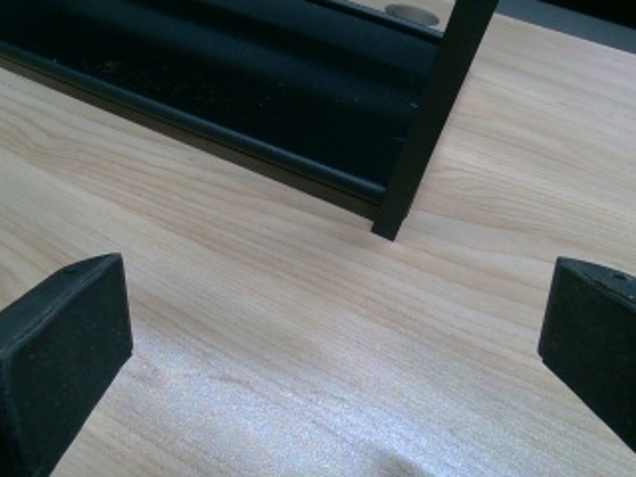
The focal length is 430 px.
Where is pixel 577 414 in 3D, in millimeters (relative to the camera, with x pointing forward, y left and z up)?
(169, -99, -67)

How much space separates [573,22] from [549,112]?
124.7 centimetres

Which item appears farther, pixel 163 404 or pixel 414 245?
pixel 414 245

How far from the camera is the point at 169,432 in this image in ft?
0.468

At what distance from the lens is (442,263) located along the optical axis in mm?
208

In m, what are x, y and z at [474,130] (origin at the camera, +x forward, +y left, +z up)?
(0.281, -0.099, 0.069)

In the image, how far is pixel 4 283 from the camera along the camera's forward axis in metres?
0.171

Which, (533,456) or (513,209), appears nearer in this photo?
(533,456)

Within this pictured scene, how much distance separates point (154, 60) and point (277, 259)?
6.25 inches

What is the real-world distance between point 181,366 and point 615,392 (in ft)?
0.432

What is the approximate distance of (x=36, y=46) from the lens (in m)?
0.259

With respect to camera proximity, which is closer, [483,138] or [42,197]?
[42,197]

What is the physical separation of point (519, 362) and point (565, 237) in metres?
0.086

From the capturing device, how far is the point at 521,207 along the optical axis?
0.241 meters

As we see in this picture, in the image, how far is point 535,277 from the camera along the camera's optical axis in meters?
0.211

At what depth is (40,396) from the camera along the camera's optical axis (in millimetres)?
60

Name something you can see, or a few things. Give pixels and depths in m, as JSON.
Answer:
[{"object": "corner post", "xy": [432, 120], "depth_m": 0.173}]

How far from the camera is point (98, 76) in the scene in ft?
0.806
